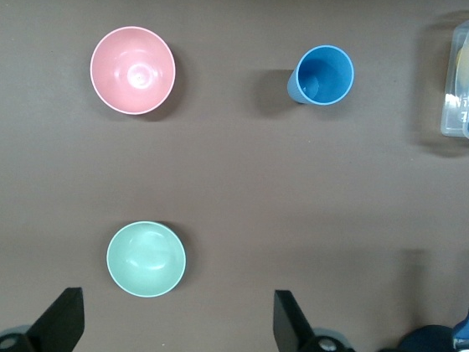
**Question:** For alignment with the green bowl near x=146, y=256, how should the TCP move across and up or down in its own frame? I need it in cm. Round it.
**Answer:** left 9 centimeters, down 13 centimeters

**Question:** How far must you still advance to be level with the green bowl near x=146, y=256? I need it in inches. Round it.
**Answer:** 17 inches

